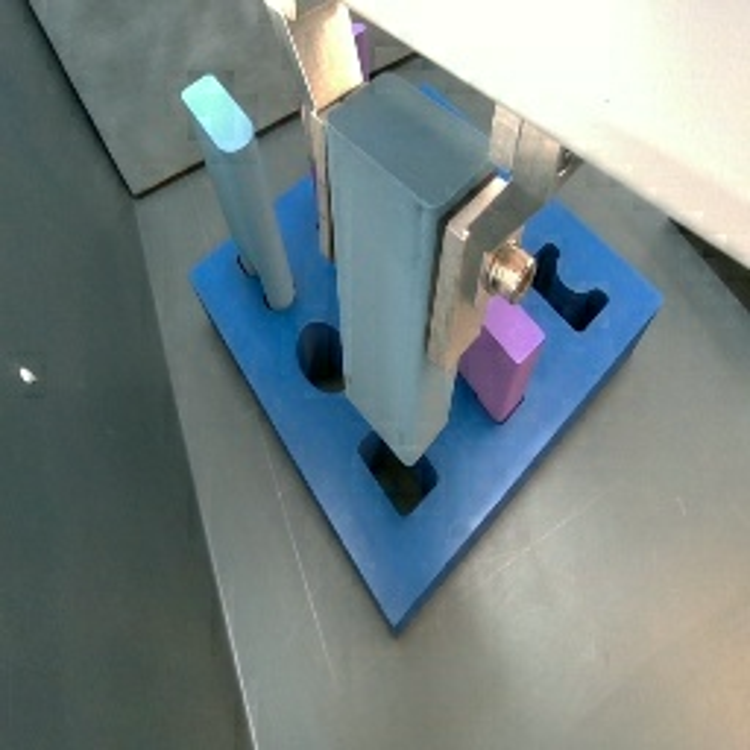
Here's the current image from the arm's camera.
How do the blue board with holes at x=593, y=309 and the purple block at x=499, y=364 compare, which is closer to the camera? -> The purple block
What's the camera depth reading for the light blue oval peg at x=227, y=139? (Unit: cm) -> About 22.9cm
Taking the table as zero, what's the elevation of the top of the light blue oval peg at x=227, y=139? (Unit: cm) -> About 15.1cm
